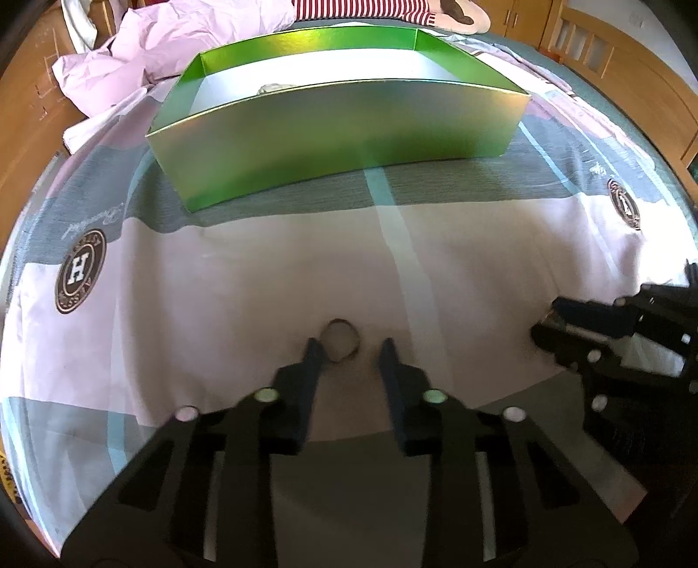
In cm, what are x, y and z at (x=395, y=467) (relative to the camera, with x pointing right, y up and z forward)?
(2.2, -8.9, 10.1)

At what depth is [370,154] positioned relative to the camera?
0.568 ft

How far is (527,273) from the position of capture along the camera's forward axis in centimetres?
15.1

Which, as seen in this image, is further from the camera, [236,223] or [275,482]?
[236,223]

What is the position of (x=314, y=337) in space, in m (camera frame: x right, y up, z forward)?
(-0.017, -0.029, 0.129)

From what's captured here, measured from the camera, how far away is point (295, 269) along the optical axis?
5.82 inches

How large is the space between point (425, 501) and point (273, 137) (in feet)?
0.698

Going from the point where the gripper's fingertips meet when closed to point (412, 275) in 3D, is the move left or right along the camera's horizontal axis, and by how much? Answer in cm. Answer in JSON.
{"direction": "right", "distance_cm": 3.6}

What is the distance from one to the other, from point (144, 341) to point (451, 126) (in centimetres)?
24.2

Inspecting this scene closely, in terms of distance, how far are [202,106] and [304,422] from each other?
0.940 feet

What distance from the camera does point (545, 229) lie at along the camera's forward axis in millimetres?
169

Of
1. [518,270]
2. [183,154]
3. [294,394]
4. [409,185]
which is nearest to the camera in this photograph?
[294,394]

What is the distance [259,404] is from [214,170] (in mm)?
140

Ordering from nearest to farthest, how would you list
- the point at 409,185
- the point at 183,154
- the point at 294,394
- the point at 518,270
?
the point at 294,394, the point at 183,154, the point at 518,270, the point at 409,185

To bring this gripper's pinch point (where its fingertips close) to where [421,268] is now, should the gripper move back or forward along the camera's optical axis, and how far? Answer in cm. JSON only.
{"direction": "forward", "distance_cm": 2.0}

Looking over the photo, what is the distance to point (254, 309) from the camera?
136 mm

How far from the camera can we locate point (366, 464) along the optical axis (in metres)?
0.102

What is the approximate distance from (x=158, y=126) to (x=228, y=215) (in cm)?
8.1

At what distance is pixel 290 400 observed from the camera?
7.7 cm

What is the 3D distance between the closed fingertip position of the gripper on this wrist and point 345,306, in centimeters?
2.2

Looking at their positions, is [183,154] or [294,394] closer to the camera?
[294,394]

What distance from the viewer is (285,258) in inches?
5.95

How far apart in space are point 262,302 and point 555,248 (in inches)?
8.25

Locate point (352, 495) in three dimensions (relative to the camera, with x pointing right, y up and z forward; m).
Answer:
(0.002, -0.101, 0.094)

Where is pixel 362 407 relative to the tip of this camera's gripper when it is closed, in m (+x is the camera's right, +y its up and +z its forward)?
(0.007, -0.026, -0.015)

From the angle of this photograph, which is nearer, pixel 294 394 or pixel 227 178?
pixel 294 394

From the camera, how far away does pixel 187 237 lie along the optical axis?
0.156m
